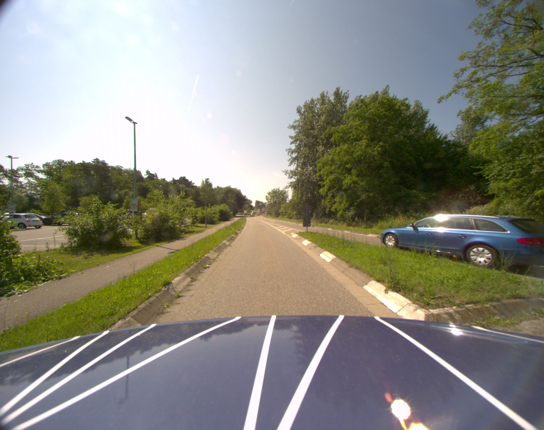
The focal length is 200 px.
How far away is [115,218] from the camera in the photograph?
10.9m

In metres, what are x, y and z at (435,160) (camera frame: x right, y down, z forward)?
(18.04, -5.98, 21.95)

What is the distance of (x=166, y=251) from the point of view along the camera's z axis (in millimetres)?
9819

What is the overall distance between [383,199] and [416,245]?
17417 millimetres

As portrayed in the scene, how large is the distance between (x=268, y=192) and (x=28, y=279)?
64.3m

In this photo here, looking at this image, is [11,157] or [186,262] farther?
[11,157]

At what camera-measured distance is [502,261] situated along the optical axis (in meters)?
3.91

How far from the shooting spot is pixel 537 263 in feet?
13.8

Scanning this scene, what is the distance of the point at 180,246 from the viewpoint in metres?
11.2

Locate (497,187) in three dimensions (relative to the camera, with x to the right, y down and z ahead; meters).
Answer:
(8.90, -1.08, 7.81)

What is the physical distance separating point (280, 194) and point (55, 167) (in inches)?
3337

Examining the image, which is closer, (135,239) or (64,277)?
(64,277)

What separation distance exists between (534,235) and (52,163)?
122648 mm

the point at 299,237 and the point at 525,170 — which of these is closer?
the point at 525,170

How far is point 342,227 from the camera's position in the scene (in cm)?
2096

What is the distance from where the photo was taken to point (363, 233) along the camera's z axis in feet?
47.0

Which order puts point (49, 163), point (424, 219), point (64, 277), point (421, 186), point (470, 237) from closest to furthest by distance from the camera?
point (470, 237)
point (64, 277)
point (424, 219)
point (421, 186)
point (49, 163)

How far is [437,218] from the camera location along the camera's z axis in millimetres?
14430

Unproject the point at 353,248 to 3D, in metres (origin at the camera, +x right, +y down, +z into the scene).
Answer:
(2.94, 1.21, 7.21)

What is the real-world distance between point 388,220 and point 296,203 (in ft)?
64.2

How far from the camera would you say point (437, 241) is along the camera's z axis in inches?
241

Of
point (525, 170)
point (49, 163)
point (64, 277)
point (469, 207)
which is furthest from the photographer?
point (49, 163)

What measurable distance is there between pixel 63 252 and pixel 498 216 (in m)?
22.8
